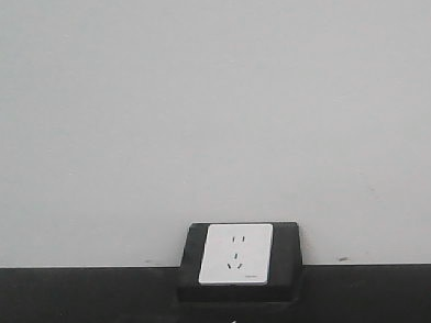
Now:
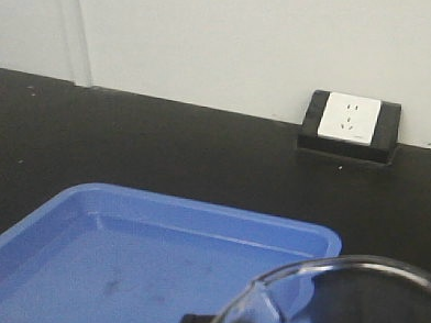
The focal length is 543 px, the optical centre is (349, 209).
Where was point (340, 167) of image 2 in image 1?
[233, 321]
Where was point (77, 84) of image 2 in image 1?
out of view
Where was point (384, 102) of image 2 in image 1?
[276, 224]
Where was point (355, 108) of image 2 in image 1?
[242, 239]
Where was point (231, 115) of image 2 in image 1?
[92, 274]
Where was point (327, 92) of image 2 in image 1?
[205, 225]
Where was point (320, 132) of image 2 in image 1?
[202, 279]
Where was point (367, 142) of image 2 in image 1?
[263, 280]
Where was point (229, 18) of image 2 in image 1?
[64, 161]
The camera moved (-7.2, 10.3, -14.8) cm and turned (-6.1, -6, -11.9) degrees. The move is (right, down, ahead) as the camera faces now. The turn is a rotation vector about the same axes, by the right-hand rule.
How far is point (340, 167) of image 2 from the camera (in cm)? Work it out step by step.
In image 1: (233, 321)
Lens distortion: small
Corrected for the turn = (233, 321) rotated by (6.1, 6, 11.9) degrees = (278, 241)
Parallax in y = 241 - 167 = 74 px
Pixels from centre = 241 - 209 = 32 px
Depth = (focal length × move down - pixels from centre × move ahead) / parallax = (543 × 10.3 - 32 × (-14.8)) / 74 = (5592.9 - (-473.6)) / 74 = 6066.5 / 74 = 82.0 cm
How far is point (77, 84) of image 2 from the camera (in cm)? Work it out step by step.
In image 1: out of view, so can't triangulate
Depth ≈ 99.0 cm
